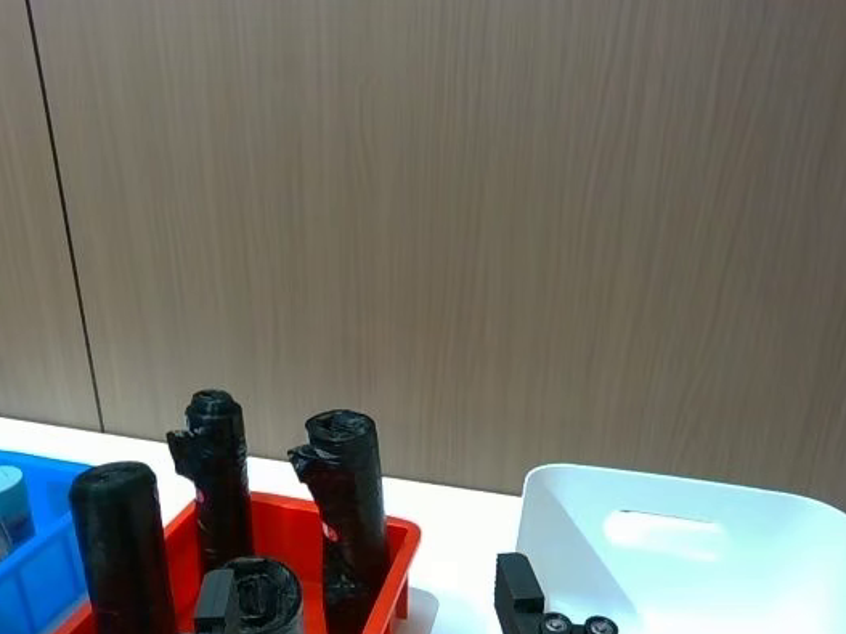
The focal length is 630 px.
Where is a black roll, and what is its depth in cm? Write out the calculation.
Position in the image: (114, 498)
Edges: (91, 598), (168, 585)
Span in pixels = sqrt((168 - 91)**2 + (598 - 585)**2) = 78 px
Real span ~ 4.1 cm
Distance from the camera = focal length * real span / span in pixels = 630 * 4.1 / 78 = 33.1 cm
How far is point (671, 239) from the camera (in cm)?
50.7
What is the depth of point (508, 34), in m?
0.489
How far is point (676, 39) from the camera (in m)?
0.458
